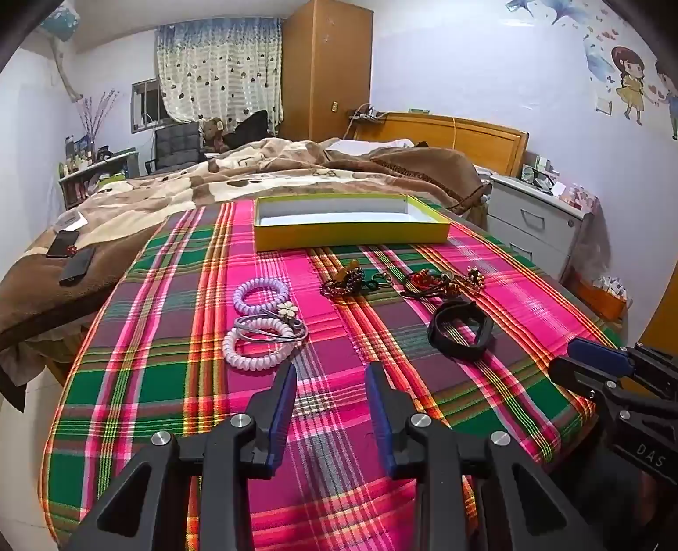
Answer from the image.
The distance separating the shallow yellow box seen at (352, 237) and the plaid cloth seen at (336, 409) is roughly twenty-four centimetres.
Of the plaid cloth seen at (336, 409) and the black wristband seen at (461, 329), the more remote from the camera is the black wristband.
The brown blanket seen at (292, 168) appears at a camera distance of one hundred nineteen centimetres.
Comparing how far the spot at pixel (327, 508) and the shallow yellow box seen at (352, 237) are from the camera, the nearer is the spot at pixel (327, 508).
